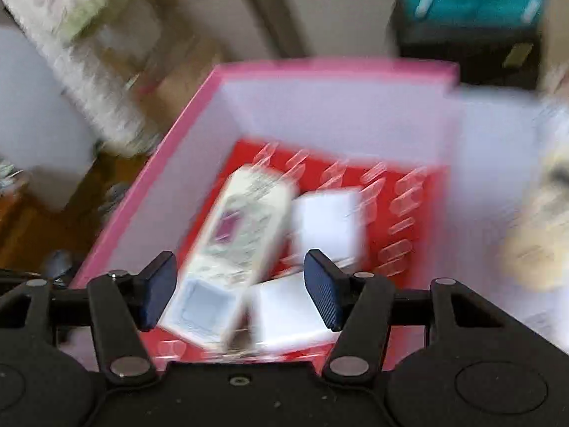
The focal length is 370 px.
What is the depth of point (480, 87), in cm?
67.9
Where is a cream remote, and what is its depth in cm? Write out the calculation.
Position in the image: (237, 247)
Endpoints: (188, 340), (275, 171)
Span in the image = √((275 - 188)² + (340 - 171)²) = 190 px
True span ≈ 14.7 cm
Distance from the camera = focal length · true span / span in the image = 370 · 14.7 / 190 = 28.6 cm
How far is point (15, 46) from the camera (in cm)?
121.3
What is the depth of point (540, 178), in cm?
22.9
